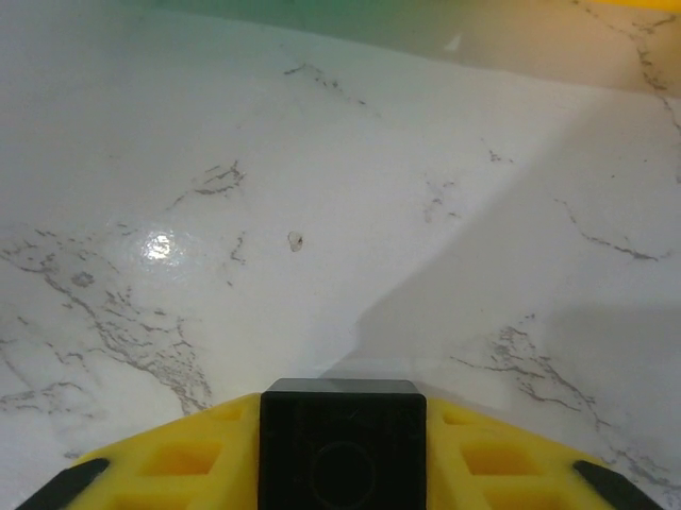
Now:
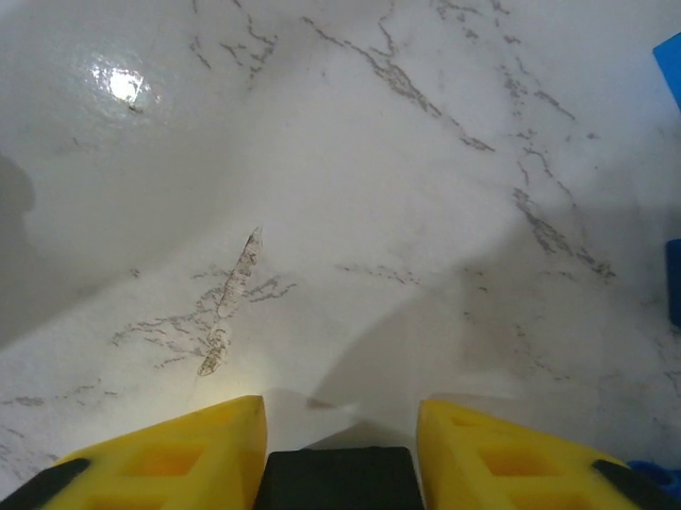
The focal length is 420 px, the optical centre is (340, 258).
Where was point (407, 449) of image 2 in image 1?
moved
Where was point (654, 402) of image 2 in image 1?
out of view
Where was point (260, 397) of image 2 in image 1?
moved
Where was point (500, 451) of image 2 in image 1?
on the gripper
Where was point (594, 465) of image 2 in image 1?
on the gripper
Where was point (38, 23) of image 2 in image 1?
out of view
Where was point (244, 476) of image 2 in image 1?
on the gripper
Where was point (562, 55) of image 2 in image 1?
out of view
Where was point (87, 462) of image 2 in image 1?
on the gripper
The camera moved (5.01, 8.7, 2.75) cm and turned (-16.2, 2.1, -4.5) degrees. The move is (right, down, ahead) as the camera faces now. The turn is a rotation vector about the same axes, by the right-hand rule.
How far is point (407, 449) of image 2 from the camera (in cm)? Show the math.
Same point in image 1: it moved, so can't triangulate
Depth by eye ≈ 9.0 cm
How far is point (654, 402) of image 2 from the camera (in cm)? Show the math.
Same point in image 1: out of view, so can't triangulate
Depth by eye ≈ 9.6 cm
